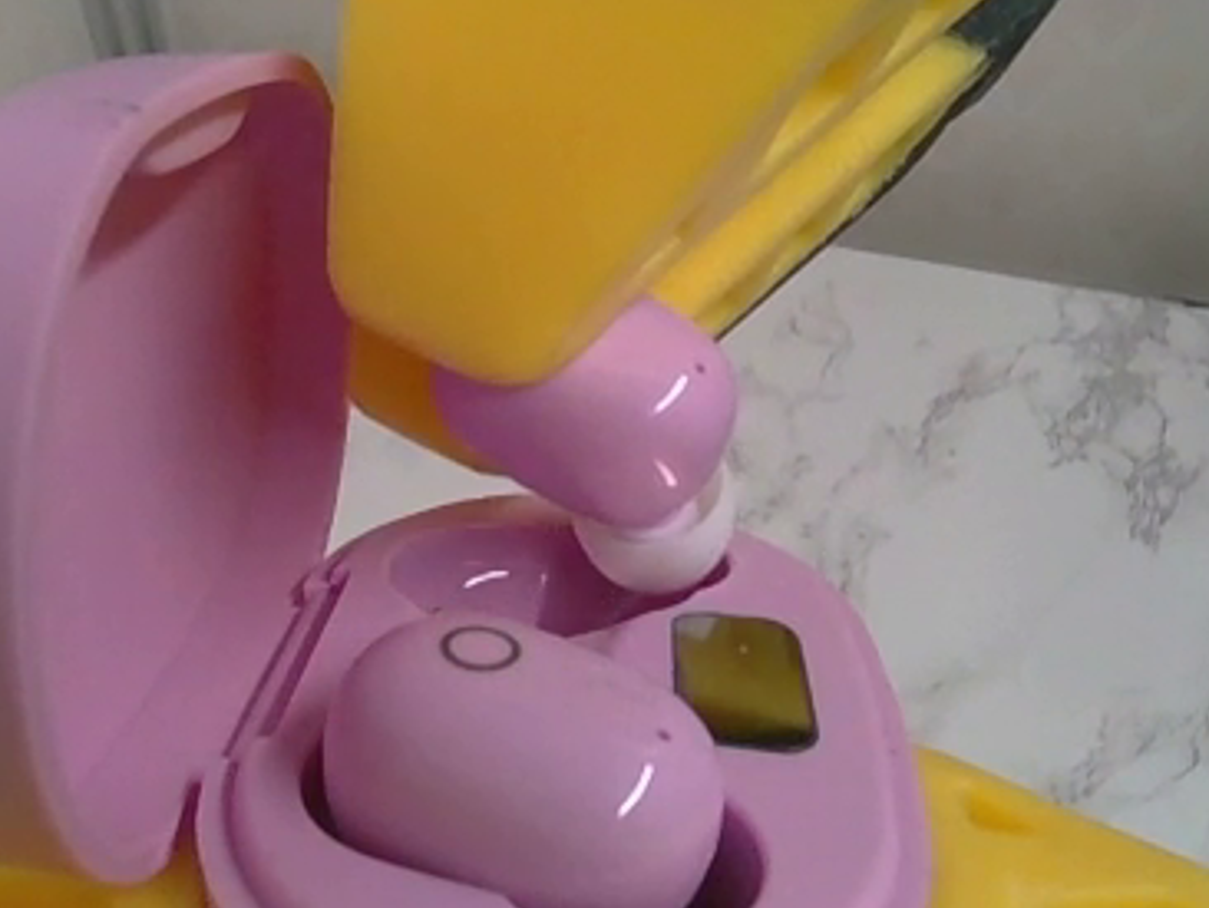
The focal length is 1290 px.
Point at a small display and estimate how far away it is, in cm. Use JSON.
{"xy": [741, 678], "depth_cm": 7.9}
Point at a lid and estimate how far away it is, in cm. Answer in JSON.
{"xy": [87, 467], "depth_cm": 7.1}
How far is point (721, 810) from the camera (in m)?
0.068
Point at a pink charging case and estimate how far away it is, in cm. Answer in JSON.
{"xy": [104, 632], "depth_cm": 7.3}
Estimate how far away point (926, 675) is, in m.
0.468
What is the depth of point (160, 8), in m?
0.819
